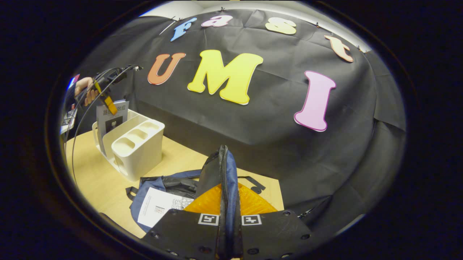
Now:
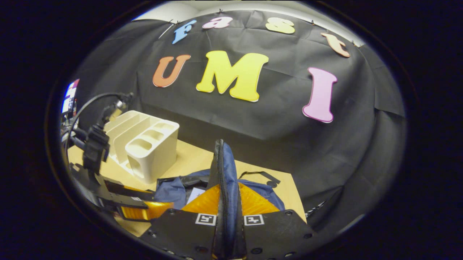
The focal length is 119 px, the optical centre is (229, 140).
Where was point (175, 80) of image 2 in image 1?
[168, 78]
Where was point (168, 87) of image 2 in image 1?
[160, 85]
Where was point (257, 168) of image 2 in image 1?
[243, 172]
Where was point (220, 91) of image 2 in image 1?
[211, 92]
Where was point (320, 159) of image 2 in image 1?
[310, 168]
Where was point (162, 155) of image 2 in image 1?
[146, 155]
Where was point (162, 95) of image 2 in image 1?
[155, 93]
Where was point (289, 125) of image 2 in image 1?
[278, 131]
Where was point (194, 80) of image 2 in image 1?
[186, 79]
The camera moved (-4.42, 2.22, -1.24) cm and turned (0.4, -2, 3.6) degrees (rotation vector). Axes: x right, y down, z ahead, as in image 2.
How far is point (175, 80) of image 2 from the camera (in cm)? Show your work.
In image 1: (168, 78)
Lens distortion: too large to triangulate
Estimated depth ~ 62.5 cm
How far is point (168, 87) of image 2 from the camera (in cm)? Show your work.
In image 1: (160, 85)
Lens distortion: too large to triangulate
Estimated depth ~ 65.1 cm
